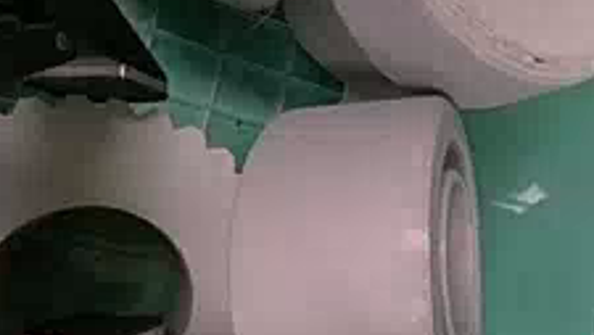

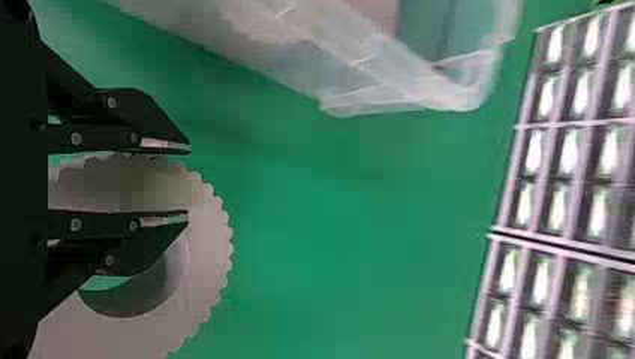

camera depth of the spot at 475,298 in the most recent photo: 47.9 cm
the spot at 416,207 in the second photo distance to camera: 39.1 cm
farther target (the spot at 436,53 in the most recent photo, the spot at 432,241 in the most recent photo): the spot at 432,241 in the most recent photo
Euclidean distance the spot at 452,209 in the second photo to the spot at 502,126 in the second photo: 16.0 cm
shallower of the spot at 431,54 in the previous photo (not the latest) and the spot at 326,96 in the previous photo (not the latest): the spot at 431,54 in the previous photo (not the latest)
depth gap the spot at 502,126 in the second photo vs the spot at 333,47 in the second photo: 31.8 cm
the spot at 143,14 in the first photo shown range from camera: 21.8 cm
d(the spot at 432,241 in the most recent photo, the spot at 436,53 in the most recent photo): 24.3 cm
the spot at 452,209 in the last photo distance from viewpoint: 43.0 cm
